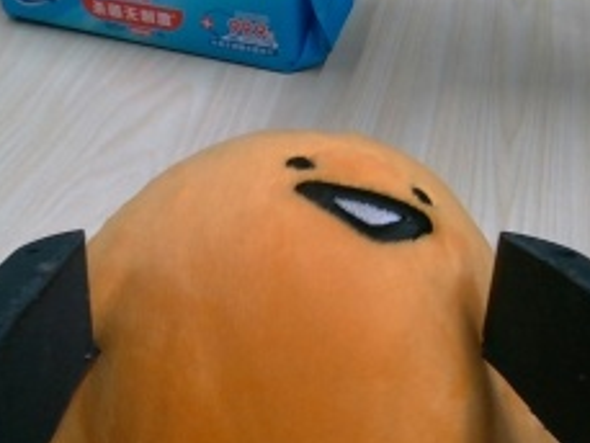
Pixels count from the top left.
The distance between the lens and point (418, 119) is 30 cm.
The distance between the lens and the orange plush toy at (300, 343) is 8 cm.
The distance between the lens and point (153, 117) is 29 cm.
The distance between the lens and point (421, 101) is 31 cm.
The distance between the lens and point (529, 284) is 9 cm.
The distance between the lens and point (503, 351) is 9 cm.
